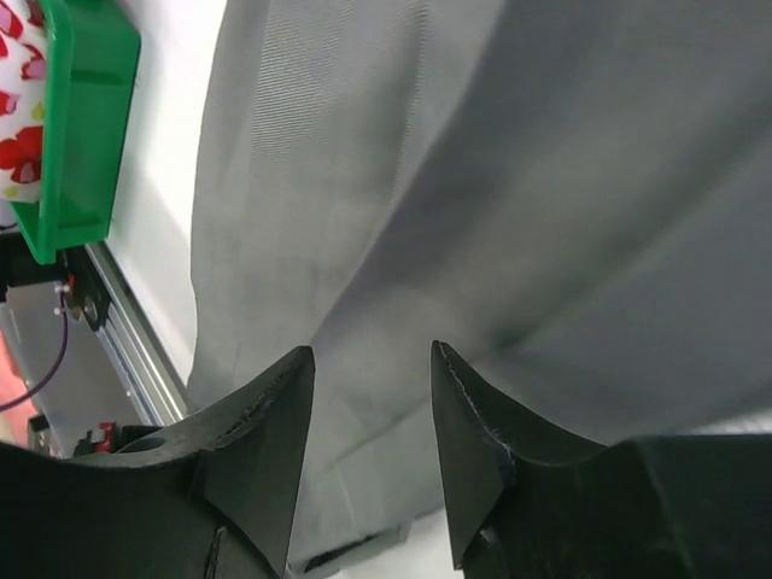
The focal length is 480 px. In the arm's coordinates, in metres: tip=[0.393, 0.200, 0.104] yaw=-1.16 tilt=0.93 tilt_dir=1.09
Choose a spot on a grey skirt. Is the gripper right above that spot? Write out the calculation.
Grey skirt: pixel (483, 181)
Going straight down, the gripper lands at: (464, 319)
Offset right in the image: about 0.010 m
Offset up in the image: about 0.053 m
Image right, in the arm's axes = (cos(yaw), sin(yaw)) = (cos(-1.16), sin(-1.16)) = (0.399, -0.917)
Image up, in the arm's axes = (-sin(yaw), cos(yaw)) = (0.917, 0.399)
Move = offset right * image right + offset up * image up = 0.010 * (0.399, -0.917) + 0.053 * (0.917, 0.399) = (0.053, 0.012) m
Goal = tip + move = (0.393, 0.200) + (0.053, 0.012) = (0.446, 0.212) m
Length of the move = sqrt(0.053^2 + 0.012^2) = 0.054 m
Lined up (within 0.02 m)? 0.054 >= 0.02, so no
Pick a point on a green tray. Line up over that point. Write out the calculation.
Green tray: pixel (72, 121)
Going straight down, the gripper lands at: (464, 319)
Offset right in the image: about -0.331 m
Offset up in the image: about 0.109 m
Image right, in the arm's axes = (cos(yaw), sin(yaw)) = (cos(-1.16), sin(-1.16)) = (0.399, -0.917)
Image up, in the arm's axes = (-sin(yaw), cos(yaw)) = (0.917, 0.399)
Move = offset right * image right + offset up * image up = -0.331 * (0.399, -0.917) + 0.109 * (0.917, 0.399) = (-0.032, 0.347) m
Goal = tip + move = (0.393, 0.200) + (-0.032, 0.347) = (0.361, 0.547) m
Length of the move = sqrt((-0.032)^2 + 0.347^2) = 0.348 m
Lined up before moving (within 0.02 m)? 0.348 >= 0.02, so no
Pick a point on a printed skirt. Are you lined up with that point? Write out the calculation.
Printed skirt: pixel (18, 72)
Going straight down, the gripper lands at: (464, 319)
Offset right in the image: about -0.319 m
Offset up in the image: about 0.136 m
Image right, in the arm's axes = (cos(yaw), sin(yaw)) = (cos(-1.16), sin(-1.16)) = (0.399, -0.917)
Image up, in the arm's axes = (-sin(yaw), cos(yaw)) = (0.917, 0.399)
Move = offset right * image right + offset up * image up = -0.319 * (0.399, -0.917) + 0.136 * (0.917, 0.399) = (-0.003, 0.347) m
Goal = tip + move = (0.393, 0.200) + (-0.003, 0.347) = (0.390, 0.547) m
Length of the move = sqrt((-0.003)^2 + 0.347^2) = 0.347 m
Lined up (within 0.02 m)? 0.347 >= 0.02, so no
